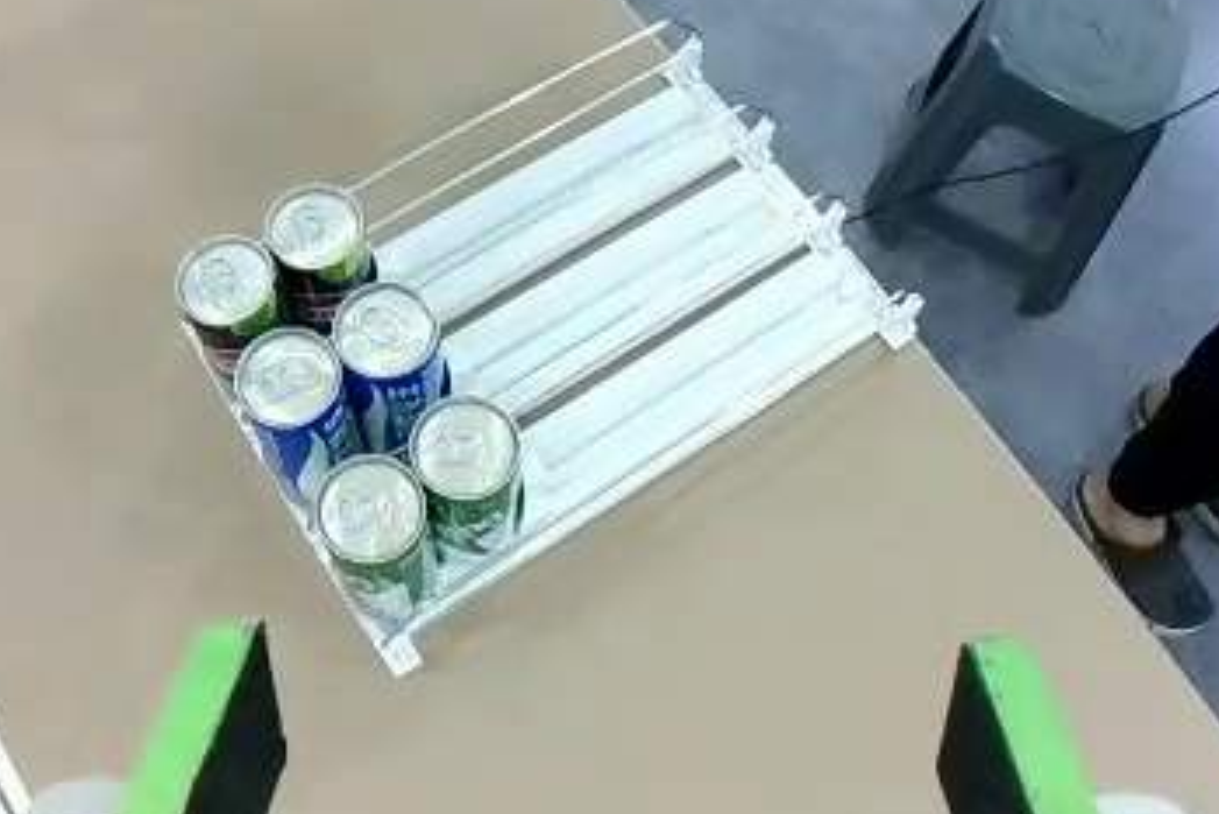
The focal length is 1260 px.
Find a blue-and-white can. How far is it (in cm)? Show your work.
Pixel: (288, 375)
Endpoints: (257, 433), (343, 394)
Span in the image = √((343 − 257)² + (433 − 394)²) = 94 px
Real span ≈ 4.6 cm
Distance from the camera = focal length × real span ÷ span in the image = 1260 × 4.6 ÷ 94 = 61.7 cm
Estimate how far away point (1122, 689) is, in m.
0.681
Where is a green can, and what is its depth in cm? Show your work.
Pixel: (466, 445)
Endpoints: (426, 481), (523, 473)
Span in the image = √((523 − 426)² + (481 − 473)²) = 97 px
Real span ≈ 4.5 cm
Distance from the camera = focal length × real span ÷ span in the image = 1260 × 4.5 ÷ 97 = 58.5 cm
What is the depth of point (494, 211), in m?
0.789
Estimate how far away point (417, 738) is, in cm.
65.3
